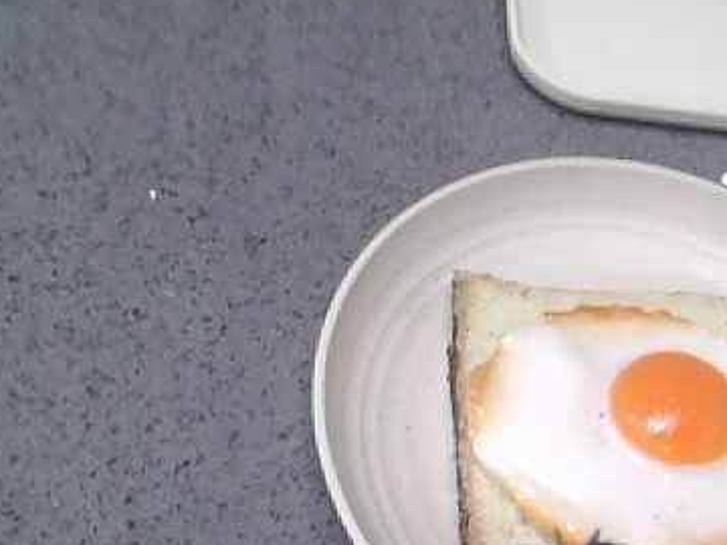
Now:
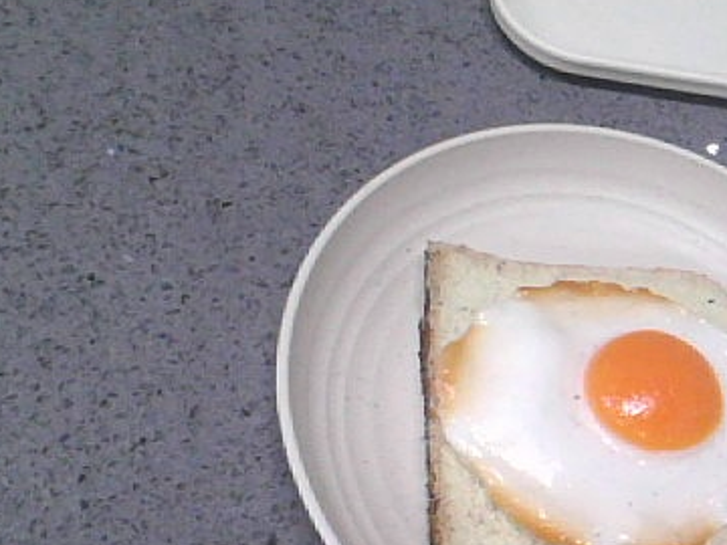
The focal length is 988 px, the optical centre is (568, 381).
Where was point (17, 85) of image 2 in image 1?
[64, 135]
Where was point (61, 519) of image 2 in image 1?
[109, 538]
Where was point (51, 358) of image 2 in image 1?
[99, 388]
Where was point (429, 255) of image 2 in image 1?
[455, 284]
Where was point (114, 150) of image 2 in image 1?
[155, 193]
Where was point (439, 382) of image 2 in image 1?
[468, 403]
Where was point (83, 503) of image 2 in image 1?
[130, 523]
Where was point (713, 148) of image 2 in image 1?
out of view
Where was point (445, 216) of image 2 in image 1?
[470, 247]
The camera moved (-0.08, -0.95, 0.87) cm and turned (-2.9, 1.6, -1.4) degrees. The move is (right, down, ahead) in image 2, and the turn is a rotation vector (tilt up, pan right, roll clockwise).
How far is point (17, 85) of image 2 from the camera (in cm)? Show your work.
Same point in image 1: (64, 135)
Lens distortion: small
With the camera's turn undone = (64, 135) rotated by (2.9, -1.6, 1.4) degrees = (28, 64)
Shift in y = 64 - 85 = -21 px
Pixels from centre = 64 - 381 = -317 px
Depth = (focal length * move down - pixels from centre * move ahead) / shift = (988 * (-0.95) - (-317) * 0.87) / (-21) = (-938.6 - (-275.79)) / (-21) = -662.81 / (-21) = 31.6 cm
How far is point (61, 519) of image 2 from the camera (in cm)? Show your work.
Same point in image 1: (109, 538)
Lens distortion: small
With the camera's turn undone = (109, 538) rotated by (2.9, -1.6, 1.4) degrees = (75, 477)
Shift in y = 477 - 519 = -42 px
Pixels from centre = 477 - 381 = 96 px
Depth = (focal length * move down - pixels from centre * move ahead) / shift = (988 * (-0.95) - 96 * 0.87) / (-42) = (-938.6 - 83.52) / (-42) = -1022.12 / (-42) = 24.3 cm
